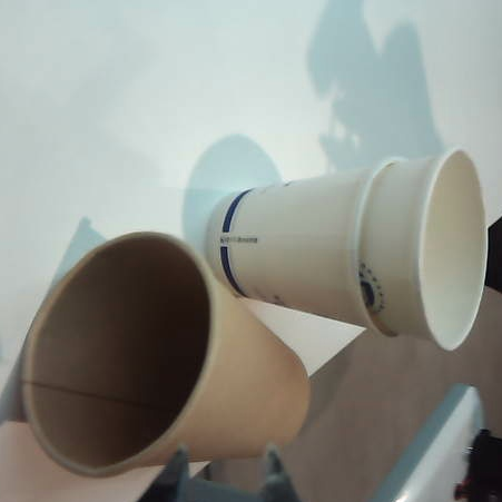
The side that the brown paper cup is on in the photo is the left.
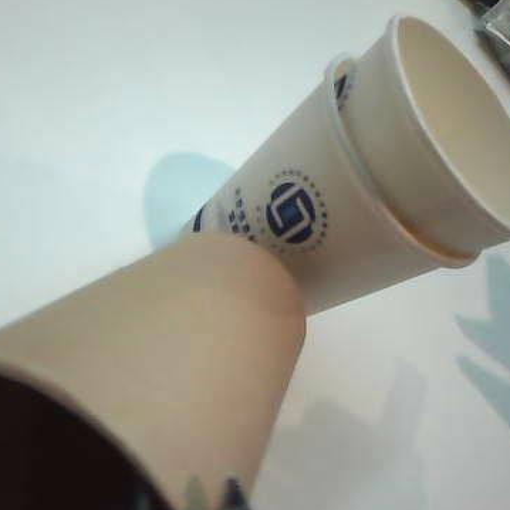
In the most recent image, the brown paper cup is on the left.
